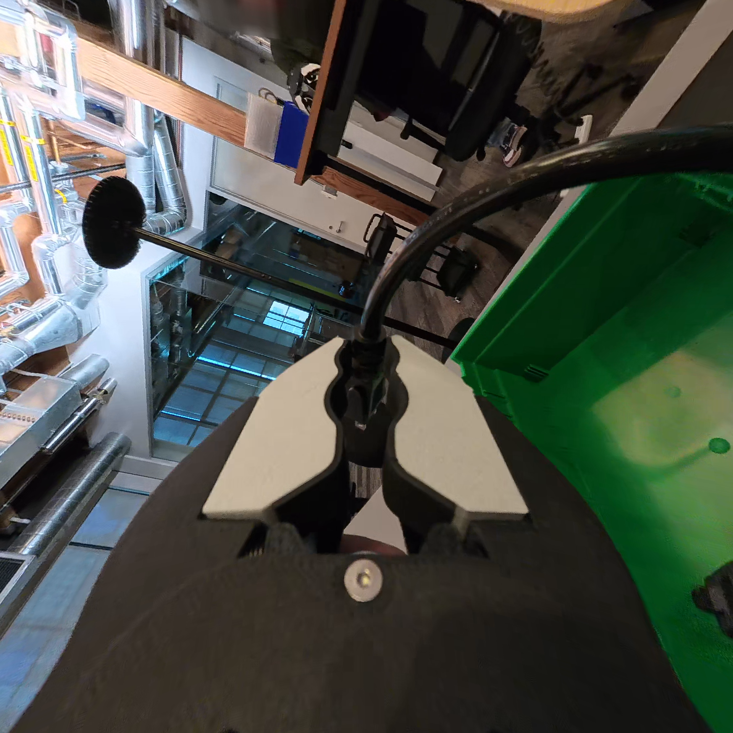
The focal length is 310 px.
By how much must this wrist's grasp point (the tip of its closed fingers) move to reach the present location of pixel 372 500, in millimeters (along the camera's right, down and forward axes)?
(17, 374, 689)

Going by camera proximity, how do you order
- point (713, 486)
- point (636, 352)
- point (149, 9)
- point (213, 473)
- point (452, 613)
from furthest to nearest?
point (149, 9) → point (636, 352) → point (713, 486) → point (213, 473) → point (452, 613)

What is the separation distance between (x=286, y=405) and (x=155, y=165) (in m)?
3.839

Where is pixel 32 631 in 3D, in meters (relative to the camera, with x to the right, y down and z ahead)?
(-3.383, 2.680, 3.112)

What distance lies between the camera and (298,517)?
0.066 m

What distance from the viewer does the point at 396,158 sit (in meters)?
3.286

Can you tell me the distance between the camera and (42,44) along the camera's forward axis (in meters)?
1.756

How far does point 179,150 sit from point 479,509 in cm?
429.7

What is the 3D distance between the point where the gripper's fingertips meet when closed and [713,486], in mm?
233

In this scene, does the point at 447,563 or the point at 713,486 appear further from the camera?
the point at 713,486

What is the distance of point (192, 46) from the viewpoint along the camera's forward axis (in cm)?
273.0

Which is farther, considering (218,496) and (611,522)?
(611,522)

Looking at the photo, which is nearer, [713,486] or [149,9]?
[713,486]

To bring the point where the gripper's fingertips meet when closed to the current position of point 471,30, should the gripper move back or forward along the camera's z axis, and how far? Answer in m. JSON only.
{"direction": "forward", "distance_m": 1.249}

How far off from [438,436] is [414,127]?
1.974 m

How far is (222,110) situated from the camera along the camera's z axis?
1.995 meters

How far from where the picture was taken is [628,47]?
4.538ft

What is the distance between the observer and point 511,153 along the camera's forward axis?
186.7cm

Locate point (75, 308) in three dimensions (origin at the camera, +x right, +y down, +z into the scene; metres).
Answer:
(-2.476, -0.491, 2.612)

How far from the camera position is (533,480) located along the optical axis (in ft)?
0.224

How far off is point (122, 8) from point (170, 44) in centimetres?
103.1

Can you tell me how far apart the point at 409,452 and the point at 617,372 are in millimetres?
277

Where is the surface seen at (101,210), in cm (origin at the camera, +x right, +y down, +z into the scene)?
(-110.8, -65.1, 128.5)

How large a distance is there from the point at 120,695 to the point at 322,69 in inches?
59.21

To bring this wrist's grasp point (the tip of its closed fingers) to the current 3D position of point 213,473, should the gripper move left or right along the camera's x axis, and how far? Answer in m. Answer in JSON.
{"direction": "left", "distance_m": 0.035}

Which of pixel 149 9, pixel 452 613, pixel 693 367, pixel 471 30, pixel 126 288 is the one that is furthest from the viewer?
pixel 126 288

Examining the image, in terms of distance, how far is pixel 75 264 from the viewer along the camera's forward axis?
8.080ft
